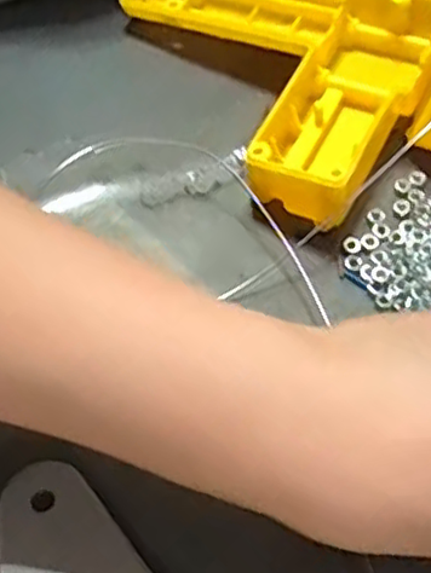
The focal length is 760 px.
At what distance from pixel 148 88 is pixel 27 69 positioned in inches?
2.33

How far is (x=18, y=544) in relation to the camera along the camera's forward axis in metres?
0.234

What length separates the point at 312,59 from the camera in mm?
345

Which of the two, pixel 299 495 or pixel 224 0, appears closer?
pixel 299 495

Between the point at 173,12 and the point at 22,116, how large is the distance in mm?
93

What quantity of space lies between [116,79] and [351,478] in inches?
9.66

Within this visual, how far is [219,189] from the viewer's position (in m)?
0.336

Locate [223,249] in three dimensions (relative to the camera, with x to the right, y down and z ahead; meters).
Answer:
(0.003, -0.015, 0.315)

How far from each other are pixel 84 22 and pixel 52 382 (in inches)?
10.22

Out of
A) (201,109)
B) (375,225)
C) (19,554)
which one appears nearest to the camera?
(19,554)

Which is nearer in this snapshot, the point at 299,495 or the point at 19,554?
the point at 299,495

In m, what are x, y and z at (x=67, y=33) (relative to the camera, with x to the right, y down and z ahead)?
(-0.073, -0.124, 0.384)

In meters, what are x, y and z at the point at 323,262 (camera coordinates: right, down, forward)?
(0.044, -0.009, 0.315)

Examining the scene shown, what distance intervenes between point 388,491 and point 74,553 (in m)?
0.108

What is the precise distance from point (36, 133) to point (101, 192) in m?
0.047

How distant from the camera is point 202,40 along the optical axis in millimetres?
386

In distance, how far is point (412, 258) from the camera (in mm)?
315

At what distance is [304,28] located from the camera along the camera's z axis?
0.373 metres

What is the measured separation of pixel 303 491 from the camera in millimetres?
187

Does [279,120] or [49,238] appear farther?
[279,120]

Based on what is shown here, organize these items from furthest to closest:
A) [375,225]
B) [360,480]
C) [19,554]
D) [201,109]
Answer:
[201,109]
[375,225]
[19,554]
[360,480]

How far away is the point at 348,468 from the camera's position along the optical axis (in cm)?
18.5

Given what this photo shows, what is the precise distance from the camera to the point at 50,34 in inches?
15.11
